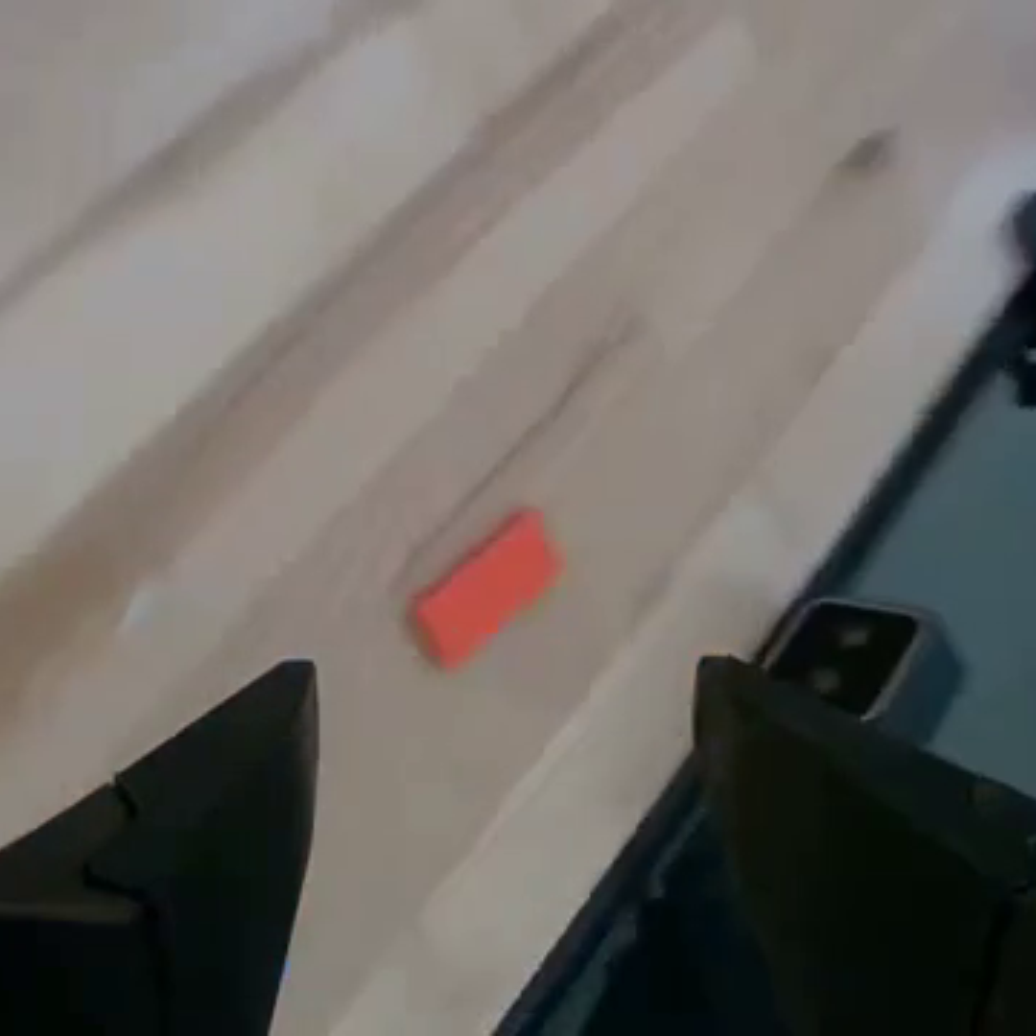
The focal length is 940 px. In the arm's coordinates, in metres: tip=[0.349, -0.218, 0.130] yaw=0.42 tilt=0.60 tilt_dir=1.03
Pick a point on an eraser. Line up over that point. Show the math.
Eraser: pixel (487, 588)
Where the gripper would land: (193, 598)
Offset right in the image: about 0.078 m
Offset up in the image: about 0.000 m
Image right, in the arm's axes = (cos(yaw), sin(yaw)) = (cos(0.42), sin(0.42)) = (0.913, 0.408)
Image up, in the arm's axes = (-sin(yaw), cos(yaw)) = (-0.408, 0.913)
Move = offset right * image right + offset up * image up = 0.078 * (0.913, 0.408) + 0.000 * (-0.408, 0.913) = (0.071, 0.032) m
New position = tip + move = (0.349, -0.218) + (0.071, 0.032) = (0.420, -0.186) m
Length of the move = sqrt(0.071^2 + 0.032^2) = 0.078 m
Lined up already (within 0.02 m)? 0.078 >= 0.02, so no
